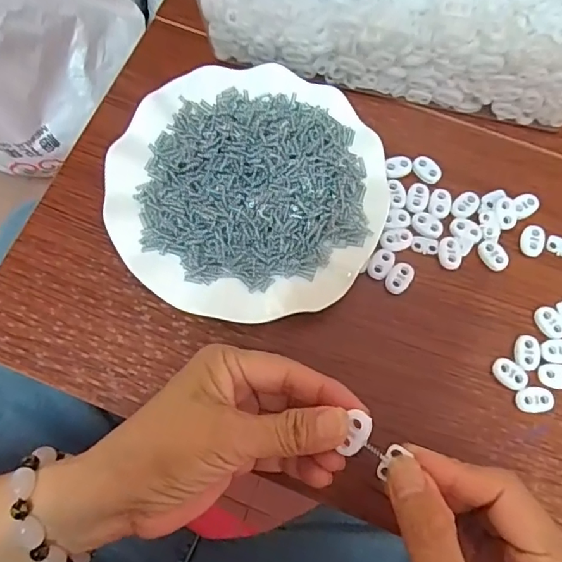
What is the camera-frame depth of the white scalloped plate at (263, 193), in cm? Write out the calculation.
Opposite edges: (103, 199), (390, 199)
Real size parallel to the image plane ≈ 19.7 cm
Size in pixels = 390 - 103 = 287 px
Focal length ≈ 500 px
Distance = focal length × real size / size in pixels = 500 × 19.7 / 287 = 34.3 cm
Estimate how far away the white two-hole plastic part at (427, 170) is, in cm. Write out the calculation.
Opposite edges: (415, 158), (438, 181)
Real size parallel to the image plane ≈ 2.4 cm
Size in pixels = √((438 - 415)² + (181 - 158)²) = 33 px
Distance = focal length × real size / size in pixels = 500 × 2.4 / 33 = 36.4 cm
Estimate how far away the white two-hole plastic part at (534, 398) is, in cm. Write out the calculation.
Opposite edges: (514, 400), (554, 400)
Real size parallel to the image plane ≈ 2.5 cm
Size in pixels = 554 - 514 = 40 px
Distance = focal length × real size / size in pixels = 500 × 2.5 / 40 = 31.2 cm
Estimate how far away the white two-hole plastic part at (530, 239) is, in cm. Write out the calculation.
Opposite edges: (532, 225), (532, 257)
Real size parallel to the image plane ≈ 2.3 cm
Size in pixels = 257 - 225 = 32 px
Distance = focal length × real size / size in pixels = 500 × 2.3 / 32 = 35.9 cm
